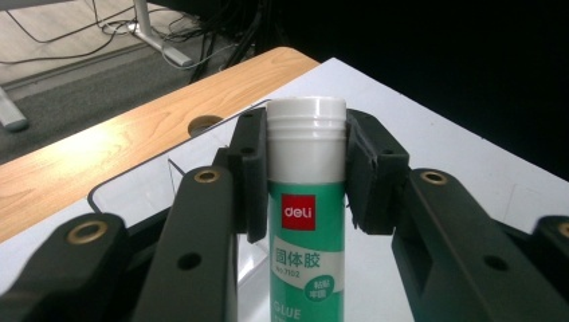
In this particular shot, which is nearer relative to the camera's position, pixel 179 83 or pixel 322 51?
pixel 322 51

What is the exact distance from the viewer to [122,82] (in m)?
1.332

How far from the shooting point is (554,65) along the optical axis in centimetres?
67.4

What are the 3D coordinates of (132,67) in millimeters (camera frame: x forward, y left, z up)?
(1420, 748, 459)

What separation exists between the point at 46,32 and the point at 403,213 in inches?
78.81

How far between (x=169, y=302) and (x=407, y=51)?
1.009 metres

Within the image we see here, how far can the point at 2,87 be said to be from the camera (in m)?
1.171

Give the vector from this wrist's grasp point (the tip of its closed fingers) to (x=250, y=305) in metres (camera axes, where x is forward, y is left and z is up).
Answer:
(0.100, 0.029, -0.108)

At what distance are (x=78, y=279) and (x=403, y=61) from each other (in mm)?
1020

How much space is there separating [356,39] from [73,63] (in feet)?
4.235

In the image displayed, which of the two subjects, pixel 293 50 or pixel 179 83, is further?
pixel 179 83

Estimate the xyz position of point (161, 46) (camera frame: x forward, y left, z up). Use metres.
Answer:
(1.510, 0.641, 0.600)

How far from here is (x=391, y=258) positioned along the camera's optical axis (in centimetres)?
25.2

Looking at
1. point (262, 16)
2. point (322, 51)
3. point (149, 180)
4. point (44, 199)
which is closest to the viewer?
point (149, 180)

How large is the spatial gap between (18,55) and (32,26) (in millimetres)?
297

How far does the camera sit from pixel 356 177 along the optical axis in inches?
3.51

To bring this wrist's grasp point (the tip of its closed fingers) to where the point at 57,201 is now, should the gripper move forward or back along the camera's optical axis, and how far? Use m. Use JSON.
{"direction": "forward", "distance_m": 0.147}

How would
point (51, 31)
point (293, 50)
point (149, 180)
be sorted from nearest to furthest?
point (149, 180) → point (293, 50) → point (51, 31)

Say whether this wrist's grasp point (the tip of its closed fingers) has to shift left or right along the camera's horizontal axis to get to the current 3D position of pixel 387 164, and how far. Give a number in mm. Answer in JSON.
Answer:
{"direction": "right", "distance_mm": 22}

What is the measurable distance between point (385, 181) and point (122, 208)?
5.26 inches

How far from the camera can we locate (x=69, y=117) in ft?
3.731

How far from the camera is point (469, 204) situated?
0.217 feet

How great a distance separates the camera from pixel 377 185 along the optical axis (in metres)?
0.079

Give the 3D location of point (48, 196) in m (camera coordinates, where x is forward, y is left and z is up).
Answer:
(0.257, 0.210, -0.031)

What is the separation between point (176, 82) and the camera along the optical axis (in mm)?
1399

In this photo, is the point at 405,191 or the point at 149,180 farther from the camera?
the point at 149,180

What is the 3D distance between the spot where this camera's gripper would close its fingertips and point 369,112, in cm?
31.4
